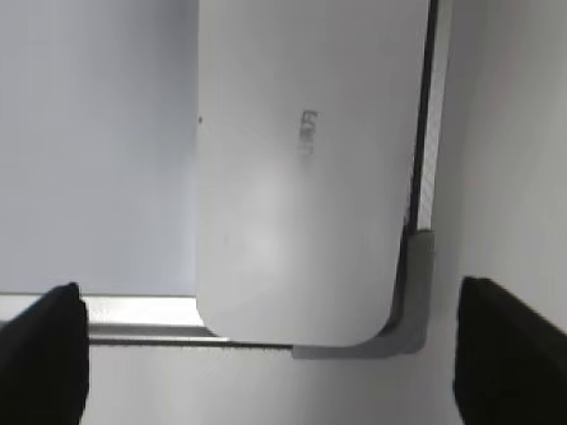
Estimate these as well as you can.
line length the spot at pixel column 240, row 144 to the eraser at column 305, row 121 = 20 millimeters.
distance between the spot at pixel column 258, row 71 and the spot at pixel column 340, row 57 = 24 millimeters.
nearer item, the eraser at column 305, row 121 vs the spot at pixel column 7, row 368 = The spot at pixel column 7, row 368.
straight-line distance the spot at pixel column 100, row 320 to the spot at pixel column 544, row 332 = 175 millimeters.
